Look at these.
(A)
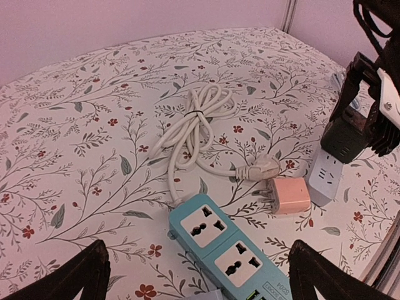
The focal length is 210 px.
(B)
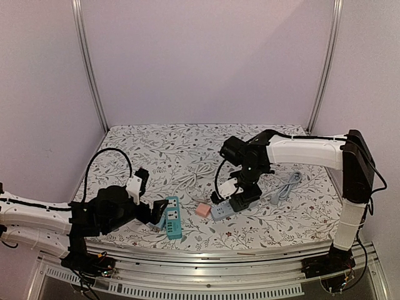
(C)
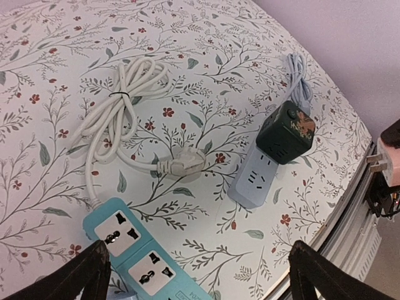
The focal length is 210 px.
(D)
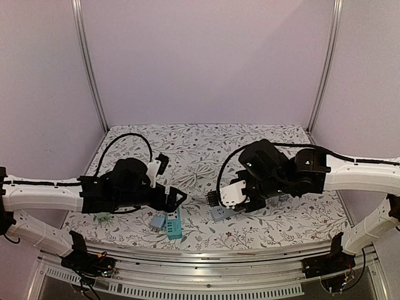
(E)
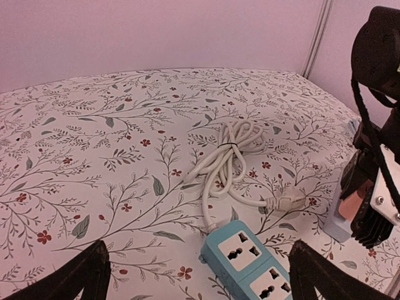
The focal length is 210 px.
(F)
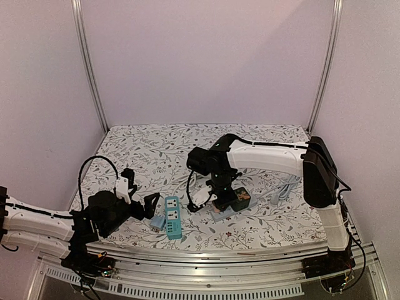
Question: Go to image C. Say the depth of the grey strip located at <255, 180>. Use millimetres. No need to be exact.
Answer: about 257 millimetres

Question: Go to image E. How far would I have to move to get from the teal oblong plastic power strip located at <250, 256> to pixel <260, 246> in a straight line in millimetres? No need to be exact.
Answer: about 17 millimetres

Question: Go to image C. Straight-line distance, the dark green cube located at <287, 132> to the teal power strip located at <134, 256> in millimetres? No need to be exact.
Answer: about 212 millimetres

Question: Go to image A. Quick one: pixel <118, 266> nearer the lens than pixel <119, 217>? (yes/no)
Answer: yes

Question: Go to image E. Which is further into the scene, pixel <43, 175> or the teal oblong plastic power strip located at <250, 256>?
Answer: pixel <43, 175>

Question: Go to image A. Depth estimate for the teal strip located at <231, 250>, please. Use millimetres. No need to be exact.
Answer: about 178 millimetres

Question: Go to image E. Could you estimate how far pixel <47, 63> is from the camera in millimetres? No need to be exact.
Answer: about 438 millimetres

